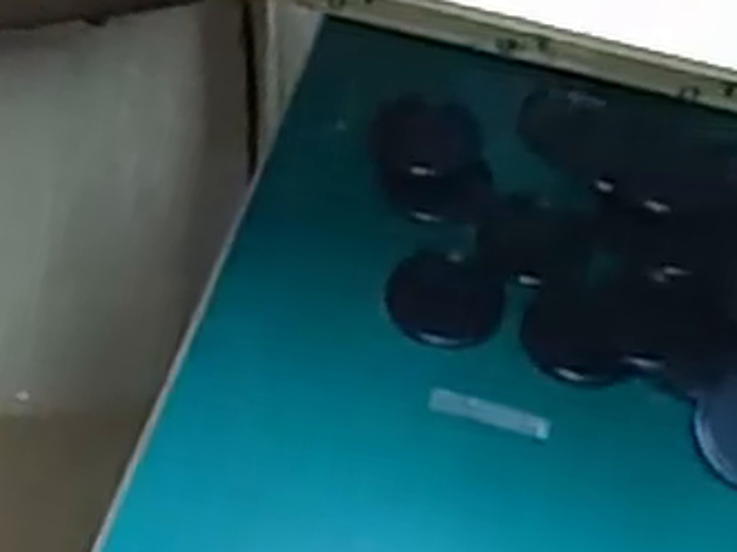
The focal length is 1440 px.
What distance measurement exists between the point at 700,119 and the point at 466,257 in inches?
5.76

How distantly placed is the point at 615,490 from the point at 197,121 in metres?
0.84

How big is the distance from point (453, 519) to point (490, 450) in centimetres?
3.6

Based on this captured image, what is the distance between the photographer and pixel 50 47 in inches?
58.44

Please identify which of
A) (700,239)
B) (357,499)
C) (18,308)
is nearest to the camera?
(357,499)

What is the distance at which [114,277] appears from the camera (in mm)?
1347

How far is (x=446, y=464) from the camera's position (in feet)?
2.02

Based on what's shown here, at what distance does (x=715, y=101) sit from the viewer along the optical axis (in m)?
0.74

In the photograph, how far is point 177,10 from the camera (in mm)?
1443

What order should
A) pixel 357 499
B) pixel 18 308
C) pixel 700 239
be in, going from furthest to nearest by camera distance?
pixel 18 308 → pixel 700 239 → pixel 357 499

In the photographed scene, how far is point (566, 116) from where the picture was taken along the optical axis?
0.73m

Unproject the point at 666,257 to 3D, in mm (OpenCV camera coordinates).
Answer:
(129, -9, 674)

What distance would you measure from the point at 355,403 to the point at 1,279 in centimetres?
84.4

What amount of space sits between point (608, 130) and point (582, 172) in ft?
0.12

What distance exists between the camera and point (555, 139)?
2.344 feet

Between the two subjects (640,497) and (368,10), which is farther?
(368,10)

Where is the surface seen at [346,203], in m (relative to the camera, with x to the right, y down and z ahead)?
(-0.011, -0.034, 0.678)

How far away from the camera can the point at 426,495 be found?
1.998ft

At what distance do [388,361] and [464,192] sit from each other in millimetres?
100

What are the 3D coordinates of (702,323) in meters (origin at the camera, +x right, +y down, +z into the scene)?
(0.139, 0.020, 0.652)

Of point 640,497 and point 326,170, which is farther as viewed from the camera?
point 326,170

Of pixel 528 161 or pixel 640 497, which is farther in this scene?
pixel 528 161

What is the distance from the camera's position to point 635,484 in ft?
2.02
